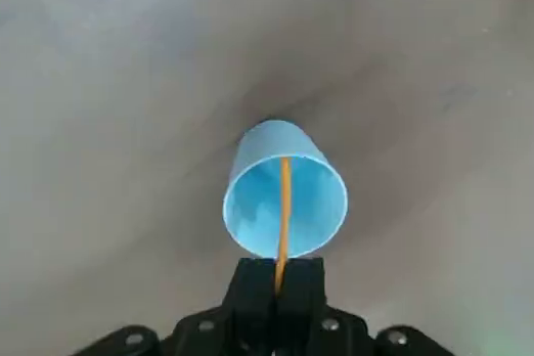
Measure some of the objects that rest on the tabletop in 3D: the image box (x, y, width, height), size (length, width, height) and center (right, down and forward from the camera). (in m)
light blue cup: [223, 120, 125, 138]; [0.075, 0.072, 0.077]; [0.010, 0.000, 0.280] m

